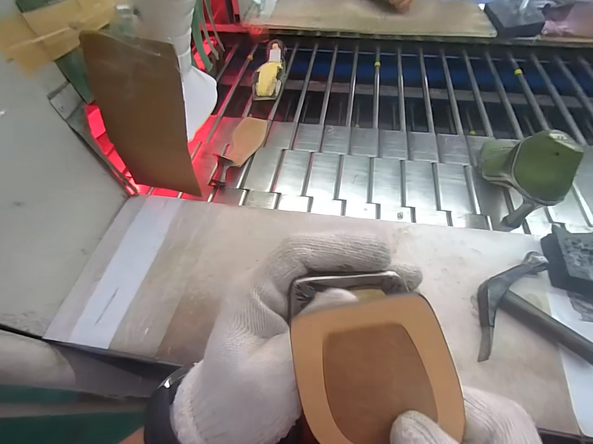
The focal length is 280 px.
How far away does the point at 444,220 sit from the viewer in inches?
20.30

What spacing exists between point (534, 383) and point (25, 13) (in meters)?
0.695

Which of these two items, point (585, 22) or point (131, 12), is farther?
point (585, 22)

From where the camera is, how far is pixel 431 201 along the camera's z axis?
0.541 m

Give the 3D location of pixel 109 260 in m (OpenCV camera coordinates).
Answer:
(-0.280, 0.058, 0.427)

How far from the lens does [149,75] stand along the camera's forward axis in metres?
0.364

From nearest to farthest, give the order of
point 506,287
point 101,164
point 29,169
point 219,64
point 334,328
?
1. point 334,328
2. point 29,169
3. point 506,287
4. point 101,164
5. point 219,64

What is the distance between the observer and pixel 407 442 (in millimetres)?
134

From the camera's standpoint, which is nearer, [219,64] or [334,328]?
[334,328]

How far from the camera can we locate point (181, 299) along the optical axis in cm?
39.8

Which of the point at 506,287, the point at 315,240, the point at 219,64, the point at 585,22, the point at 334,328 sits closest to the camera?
the point at 334,328

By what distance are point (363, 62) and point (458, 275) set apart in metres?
0.754

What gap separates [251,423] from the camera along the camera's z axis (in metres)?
0.145

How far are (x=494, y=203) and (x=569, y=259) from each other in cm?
18.7

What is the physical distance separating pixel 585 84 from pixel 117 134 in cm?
114.3

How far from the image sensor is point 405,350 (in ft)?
0.443

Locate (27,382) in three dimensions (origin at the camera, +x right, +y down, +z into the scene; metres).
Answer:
(-0.318, 0.190, 0.336)

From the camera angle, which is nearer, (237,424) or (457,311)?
(237,424)

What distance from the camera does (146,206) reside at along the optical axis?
477 mm

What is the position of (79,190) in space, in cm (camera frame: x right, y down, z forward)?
(-30.3, -4.4, 39.6)

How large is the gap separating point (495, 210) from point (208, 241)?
521 mm

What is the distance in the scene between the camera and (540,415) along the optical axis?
0.312 metres

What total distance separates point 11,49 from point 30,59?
0.063 feet
